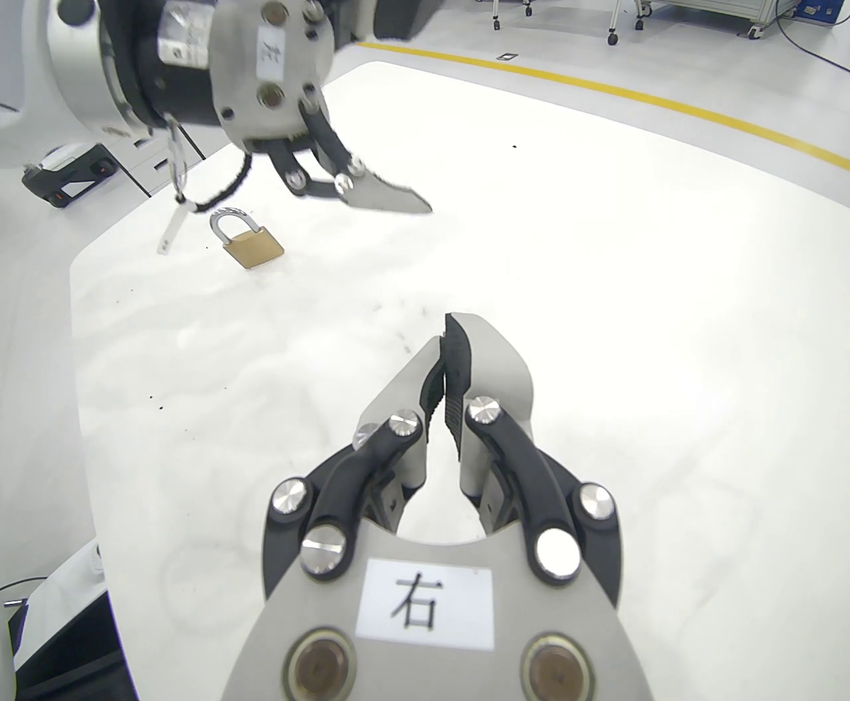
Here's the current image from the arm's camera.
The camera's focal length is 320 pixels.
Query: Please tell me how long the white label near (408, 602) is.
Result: I'd say 0.022 meters.
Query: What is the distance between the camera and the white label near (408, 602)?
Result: Looks like 0.050 meters.
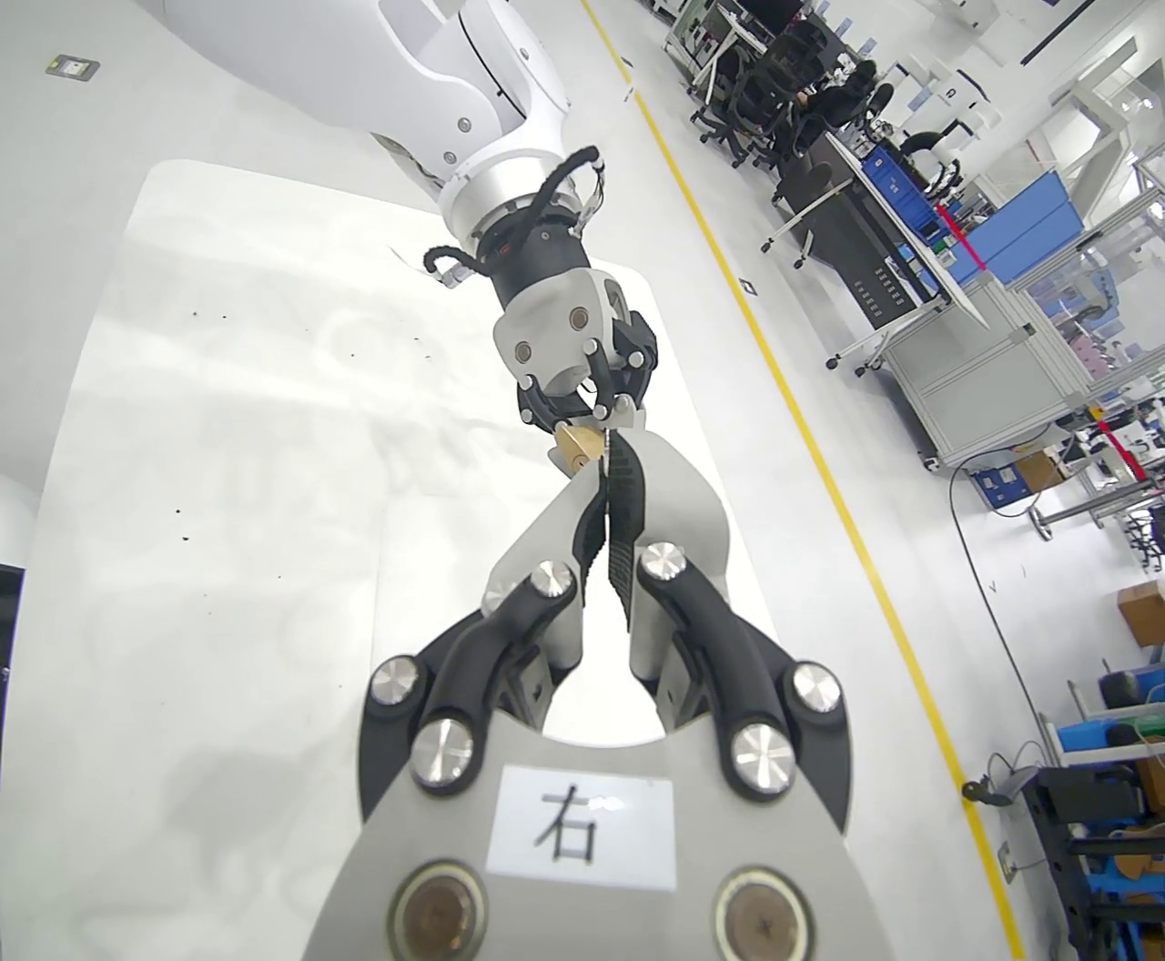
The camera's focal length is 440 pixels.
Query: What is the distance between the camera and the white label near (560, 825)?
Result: Looks like 0.051 meters.
